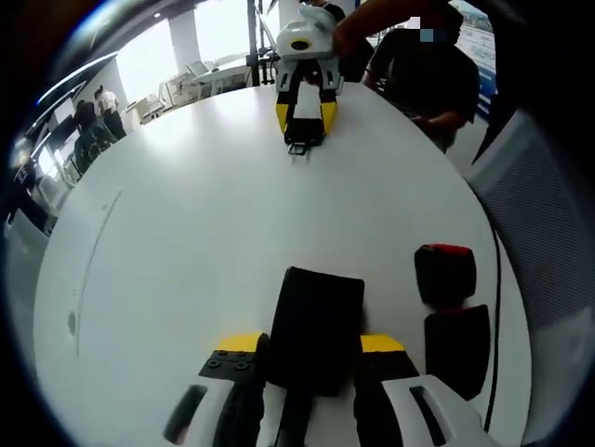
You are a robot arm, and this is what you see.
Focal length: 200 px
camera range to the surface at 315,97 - 14.5 in
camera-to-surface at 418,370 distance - 4.1 in
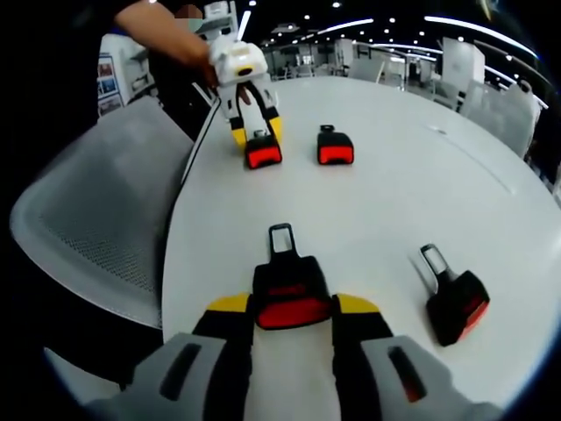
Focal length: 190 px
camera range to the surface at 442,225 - 5.9 in
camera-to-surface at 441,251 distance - 5.1 in
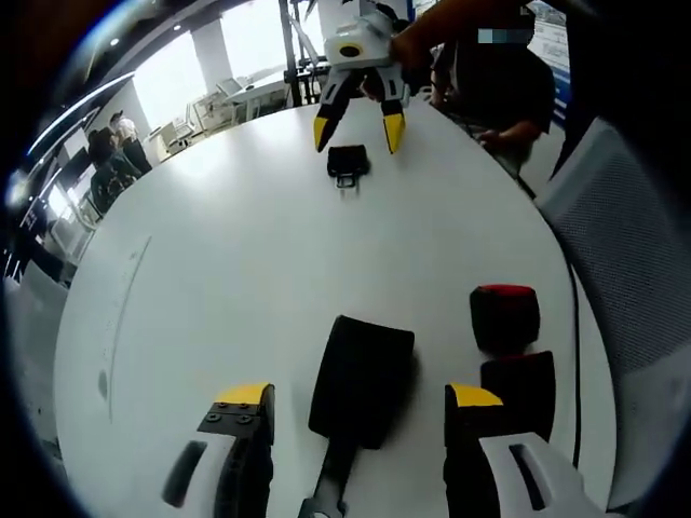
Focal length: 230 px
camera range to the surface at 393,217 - 8.3 in
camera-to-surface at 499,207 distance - 8.3 in
